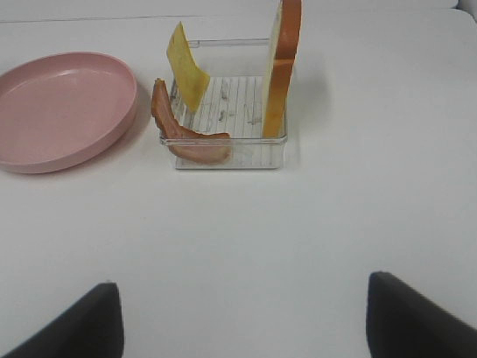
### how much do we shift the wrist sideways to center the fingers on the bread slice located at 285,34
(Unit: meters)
The lateral move that lines the hand up with the bread slice located at 285,34 is 0.052 meters right.

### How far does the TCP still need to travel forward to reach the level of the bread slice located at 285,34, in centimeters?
Moving straight along its axis, the tool tip reaches the level of the bread slice located at 285,34 after 33.8 centimeters.

